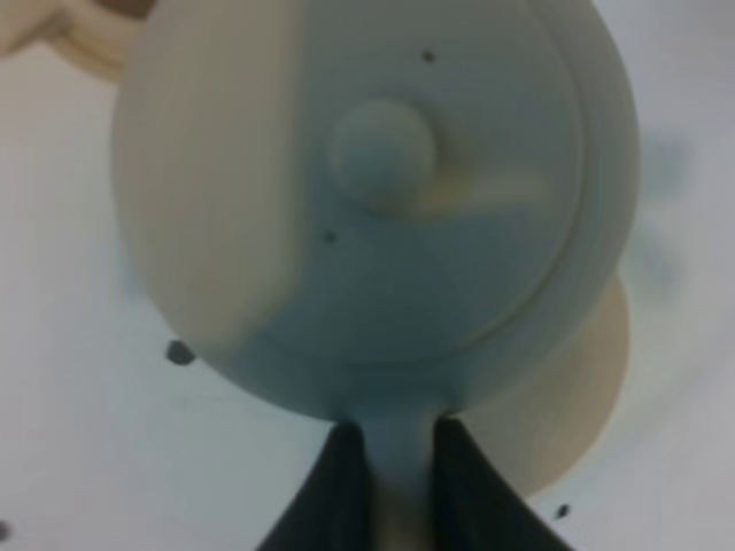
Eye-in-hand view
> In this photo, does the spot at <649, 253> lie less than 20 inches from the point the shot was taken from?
Yes
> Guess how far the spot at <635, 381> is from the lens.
10.9 inches
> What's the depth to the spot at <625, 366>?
10.5 inches
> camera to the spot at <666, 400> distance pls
11.2 inches
